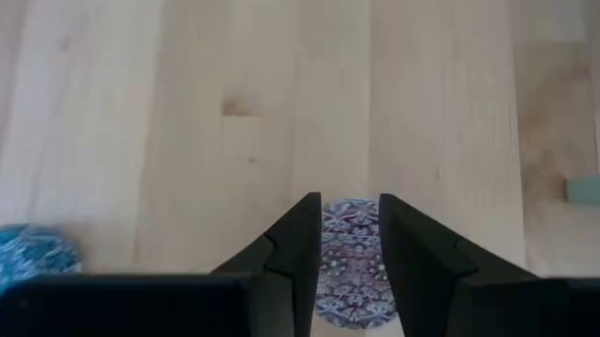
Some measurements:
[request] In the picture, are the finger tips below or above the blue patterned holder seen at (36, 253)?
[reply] above
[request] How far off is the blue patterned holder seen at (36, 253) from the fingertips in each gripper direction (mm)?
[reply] left 153 millimeters, down 48 millimeters, forward 39 millimeters
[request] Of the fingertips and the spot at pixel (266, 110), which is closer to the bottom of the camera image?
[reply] the fingertips
